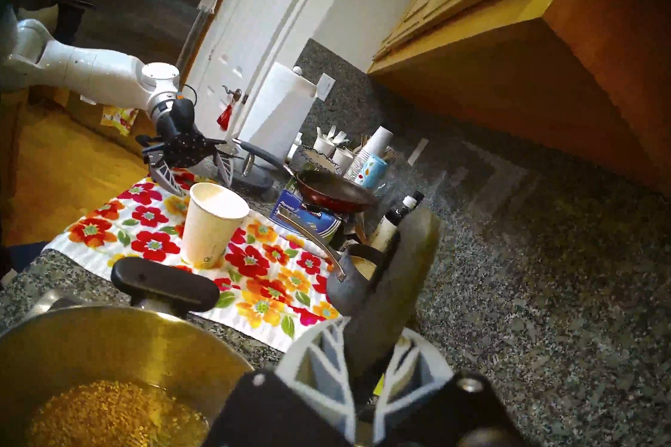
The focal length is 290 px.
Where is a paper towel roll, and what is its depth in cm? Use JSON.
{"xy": [276, 116], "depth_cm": 77.0}
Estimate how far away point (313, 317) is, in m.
0.455
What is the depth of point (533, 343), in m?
0.373
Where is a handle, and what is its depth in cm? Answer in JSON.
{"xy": [162, 288], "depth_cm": 20.5}
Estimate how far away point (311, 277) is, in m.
0.578
